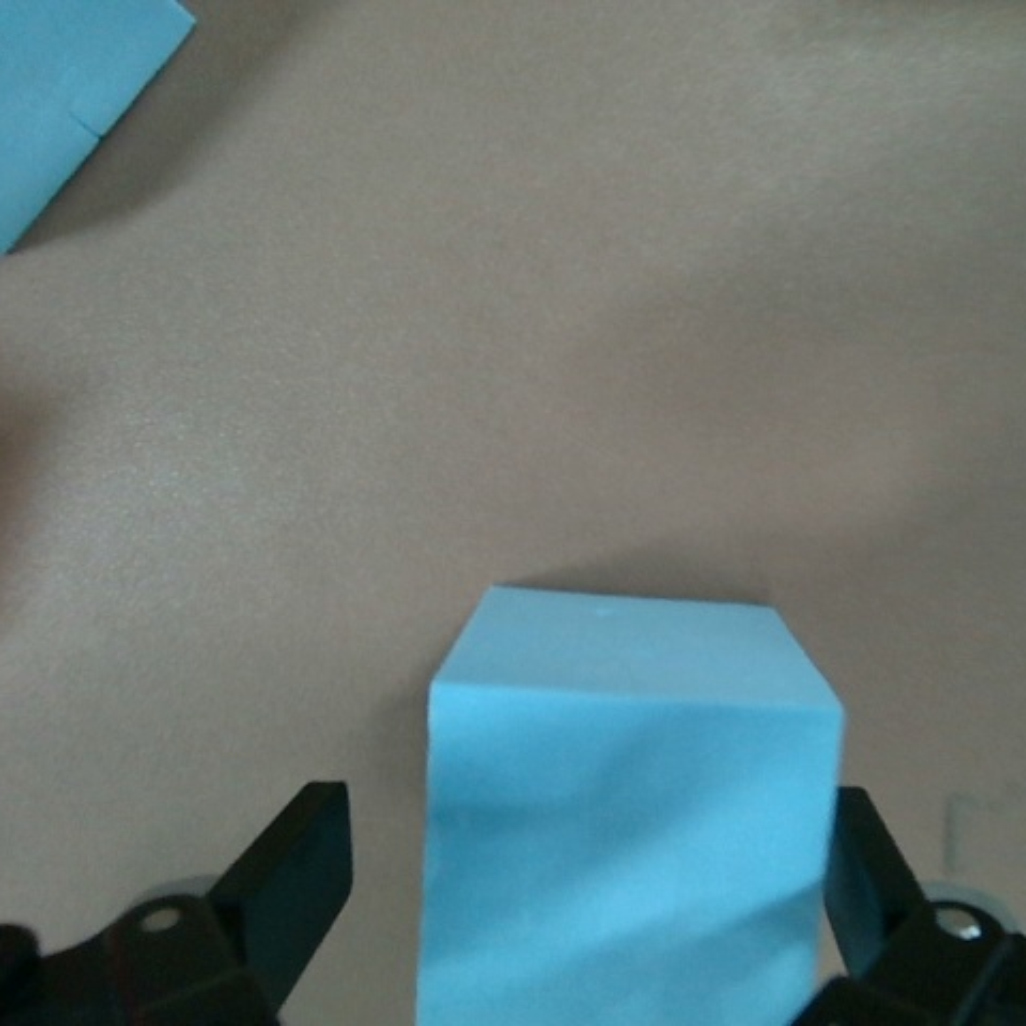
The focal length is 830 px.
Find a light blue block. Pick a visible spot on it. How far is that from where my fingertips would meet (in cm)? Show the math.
Where the fingertips would meet: at (585, 835), depth ≈ 16.4 cm
Light blue block: at (633, 774), depth ≈ 11.9 cm
Forward = object depth - fingertip depth = 11.9 - 16.4 = -4.5 cm
Right of the fingertips ≈ 1.0 cm
Down from the fingertips ≈ -2.6 cm
Distance = √(forward² + right² + down²) = √((-4.5)² + 1.0² + (-2.6)²) = 5.3 cm
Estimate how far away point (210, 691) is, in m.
0.18
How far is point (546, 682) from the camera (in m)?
0.12
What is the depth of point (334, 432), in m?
0.17
